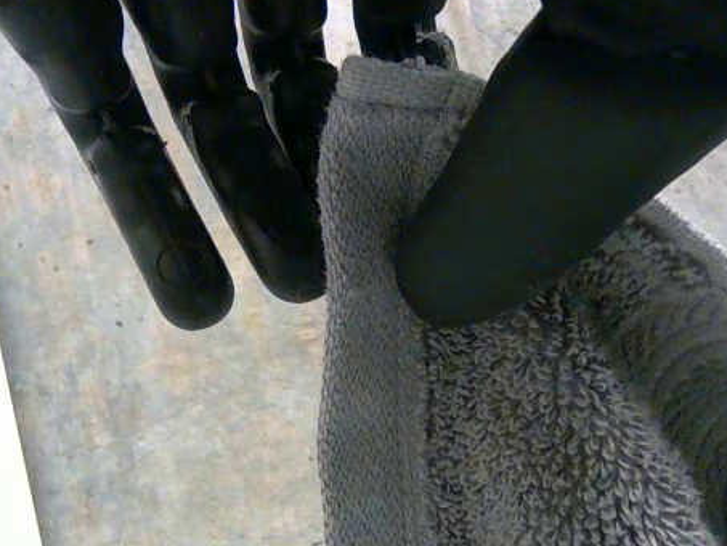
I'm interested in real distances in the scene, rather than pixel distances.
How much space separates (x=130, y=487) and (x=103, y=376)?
0.12m

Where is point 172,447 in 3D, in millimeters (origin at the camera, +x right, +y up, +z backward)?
(-201, -184, -657)

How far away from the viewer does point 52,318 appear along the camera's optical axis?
2.200ft

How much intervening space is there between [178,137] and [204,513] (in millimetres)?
403

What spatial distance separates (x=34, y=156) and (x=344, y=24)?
1.217 ft

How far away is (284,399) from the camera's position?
666 millimetres

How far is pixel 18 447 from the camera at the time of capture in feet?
2.12

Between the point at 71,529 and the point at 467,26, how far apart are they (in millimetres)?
698

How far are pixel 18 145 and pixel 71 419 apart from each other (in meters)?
0.30

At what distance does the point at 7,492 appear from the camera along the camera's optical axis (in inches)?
24.42

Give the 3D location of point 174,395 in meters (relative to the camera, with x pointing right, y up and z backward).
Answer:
(-0.200, -0.130, -0.664)

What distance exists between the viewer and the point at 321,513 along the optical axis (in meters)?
0.65

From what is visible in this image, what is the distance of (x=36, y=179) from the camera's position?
0.69 metres

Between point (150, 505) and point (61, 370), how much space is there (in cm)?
17.0

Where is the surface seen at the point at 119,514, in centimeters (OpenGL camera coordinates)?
(-25.5, -25.3, -64.7)

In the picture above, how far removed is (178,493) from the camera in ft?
2.14

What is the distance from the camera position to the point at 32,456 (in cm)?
65.2

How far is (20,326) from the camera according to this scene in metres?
0.67
